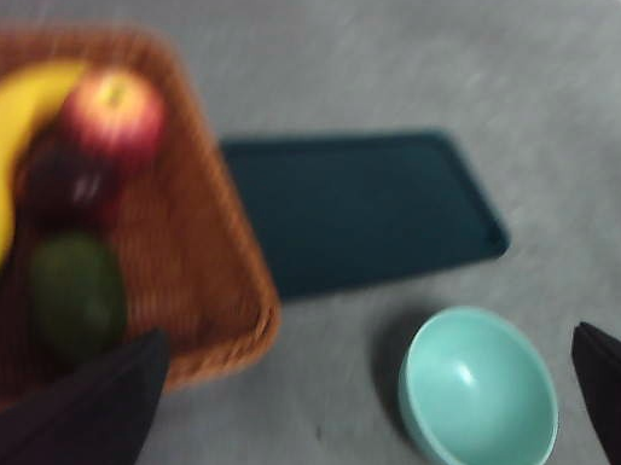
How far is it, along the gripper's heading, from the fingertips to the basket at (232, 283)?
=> About 22.2 centimeters.
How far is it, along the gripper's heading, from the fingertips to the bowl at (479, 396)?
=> About 24.0 centimeters.
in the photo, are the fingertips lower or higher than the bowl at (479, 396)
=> Higher.
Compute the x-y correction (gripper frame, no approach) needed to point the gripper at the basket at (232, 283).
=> Left 9.5 centimeters, down 10.4 centimeters.
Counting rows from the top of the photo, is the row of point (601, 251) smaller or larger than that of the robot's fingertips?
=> Smaller.
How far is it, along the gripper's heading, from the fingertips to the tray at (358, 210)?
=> About 36.0 centimeters.
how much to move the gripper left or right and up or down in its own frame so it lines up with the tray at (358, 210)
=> Left 1.4 centimeters, down 10.4 centimeters.
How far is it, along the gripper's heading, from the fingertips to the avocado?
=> About 16.7 centimeters.
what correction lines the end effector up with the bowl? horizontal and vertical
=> Right 8.1 centimeters, down 21.2 centimeters.
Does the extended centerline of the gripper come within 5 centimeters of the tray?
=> No.
